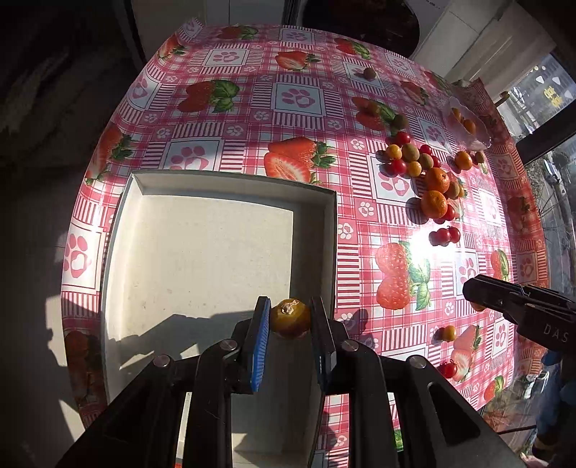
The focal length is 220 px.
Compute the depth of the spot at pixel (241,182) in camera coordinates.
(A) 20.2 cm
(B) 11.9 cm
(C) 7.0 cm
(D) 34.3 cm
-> A
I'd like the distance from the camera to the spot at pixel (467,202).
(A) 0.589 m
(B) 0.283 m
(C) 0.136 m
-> B
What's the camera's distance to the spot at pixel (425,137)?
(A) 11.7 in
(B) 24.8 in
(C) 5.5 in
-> A
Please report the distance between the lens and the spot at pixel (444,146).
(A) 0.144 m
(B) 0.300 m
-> B
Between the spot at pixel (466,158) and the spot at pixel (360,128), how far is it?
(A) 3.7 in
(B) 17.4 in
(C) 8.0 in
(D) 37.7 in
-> C
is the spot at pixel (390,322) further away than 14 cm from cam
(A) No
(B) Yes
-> B
